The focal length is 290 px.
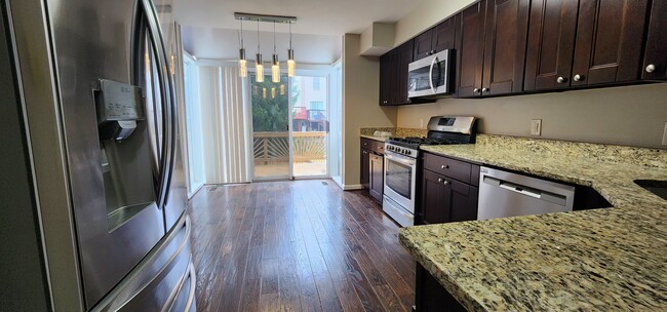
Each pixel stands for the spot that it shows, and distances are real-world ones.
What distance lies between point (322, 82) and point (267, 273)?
154 inches

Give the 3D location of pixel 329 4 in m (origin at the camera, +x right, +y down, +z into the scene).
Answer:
(-0.04, -1.59, 3.09)

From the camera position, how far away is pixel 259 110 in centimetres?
520

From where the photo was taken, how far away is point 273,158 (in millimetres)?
5477

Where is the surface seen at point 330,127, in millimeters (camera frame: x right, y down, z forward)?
(-47, -521, 5426)

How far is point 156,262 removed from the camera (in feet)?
3.23

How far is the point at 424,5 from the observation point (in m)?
3.15

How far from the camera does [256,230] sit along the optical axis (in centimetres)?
303

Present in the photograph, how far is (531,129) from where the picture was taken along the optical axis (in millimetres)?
2332

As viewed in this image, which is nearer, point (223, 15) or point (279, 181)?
point (223, 15)

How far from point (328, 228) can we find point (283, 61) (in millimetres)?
3342

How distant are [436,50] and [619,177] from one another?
2.07m

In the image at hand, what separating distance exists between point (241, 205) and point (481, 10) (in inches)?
134

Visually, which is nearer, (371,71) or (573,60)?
(573,60)

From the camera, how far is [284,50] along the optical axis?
477 centimetres

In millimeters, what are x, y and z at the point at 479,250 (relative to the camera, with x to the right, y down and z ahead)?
(320, 207, 643)

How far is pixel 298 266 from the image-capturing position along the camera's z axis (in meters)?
2.30

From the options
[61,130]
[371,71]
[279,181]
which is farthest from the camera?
[279,181]

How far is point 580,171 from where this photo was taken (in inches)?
60.0

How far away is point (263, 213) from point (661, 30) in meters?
3.46

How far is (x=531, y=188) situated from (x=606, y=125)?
0.70 metres

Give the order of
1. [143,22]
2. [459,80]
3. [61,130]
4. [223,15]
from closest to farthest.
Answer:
[61,130]
[143,22]
[459,80]
[223,15]

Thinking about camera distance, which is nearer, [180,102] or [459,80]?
[459,80]
